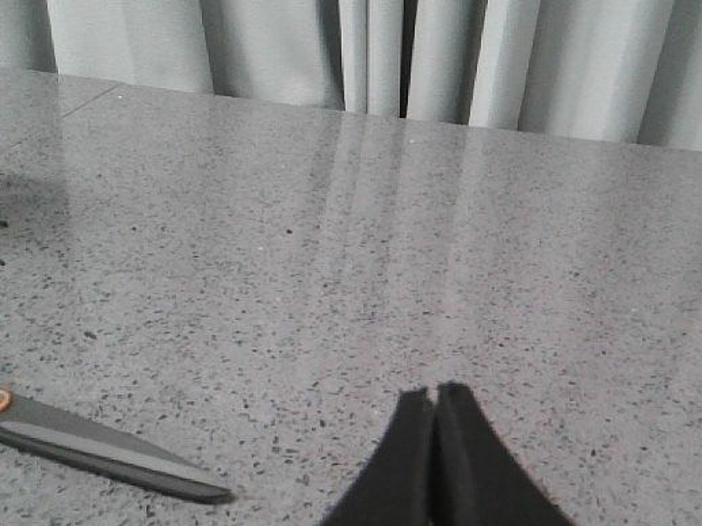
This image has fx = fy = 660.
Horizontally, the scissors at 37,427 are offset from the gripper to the left.
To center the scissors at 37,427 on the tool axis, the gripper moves 12.0 cm left and 4.8 cm down.
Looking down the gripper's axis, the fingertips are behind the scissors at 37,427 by 7.4 cm.
